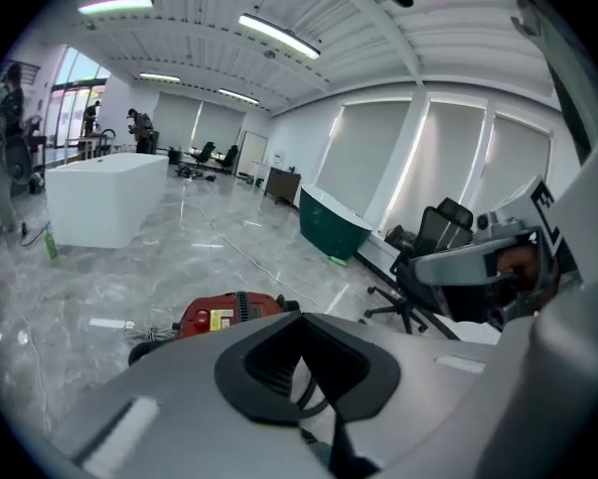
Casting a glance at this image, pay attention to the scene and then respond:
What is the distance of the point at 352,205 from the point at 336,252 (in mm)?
1054

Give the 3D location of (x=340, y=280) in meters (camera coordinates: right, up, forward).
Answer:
(0.420, -0.417, 1.466)

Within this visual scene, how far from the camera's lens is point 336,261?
5.792ft

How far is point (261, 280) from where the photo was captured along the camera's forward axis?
3.616 feet

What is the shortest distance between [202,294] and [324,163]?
10.301 feet

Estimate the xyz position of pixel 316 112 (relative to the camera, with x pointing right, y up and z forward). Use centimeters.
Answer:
(43.9, 319.5, 314.5)

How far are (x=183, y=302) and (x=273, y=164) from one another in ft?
14.355

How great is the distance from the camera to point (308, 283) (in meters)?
1.259

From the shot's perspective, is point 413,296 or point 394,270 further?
point 394,270

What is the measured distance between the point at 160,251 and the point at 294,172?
3481 mm

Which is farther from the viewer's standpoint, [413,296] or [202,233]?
[202,233]

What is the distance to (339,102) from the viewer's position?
254.8cm

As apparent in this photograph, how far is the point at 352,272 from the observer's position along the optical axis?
169.5 cm

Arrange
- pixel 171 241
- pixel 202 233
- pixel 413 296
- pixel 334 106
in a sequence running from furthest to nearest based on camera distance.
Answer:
1. pixel 334 106
2. pixel 202 233
3. pixel 171 241
4. pixel 413 296

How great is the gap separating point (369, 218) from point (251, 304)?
2077 millimetres

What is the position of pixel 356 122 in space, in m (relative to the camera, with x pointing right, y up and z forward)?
(1.073, 2.179, 2.310)

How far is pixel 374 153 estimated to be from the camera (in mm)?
2093

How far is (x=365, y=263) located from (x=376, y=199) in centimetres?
92.4

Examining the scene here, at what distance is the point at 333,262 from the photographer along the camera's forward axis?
1.773 metres

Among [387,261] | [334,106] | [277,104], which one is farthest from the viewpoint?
[277,104]

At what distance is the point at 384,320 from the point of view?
1105mm

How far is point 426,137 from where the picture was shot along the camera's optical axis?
1.425 m
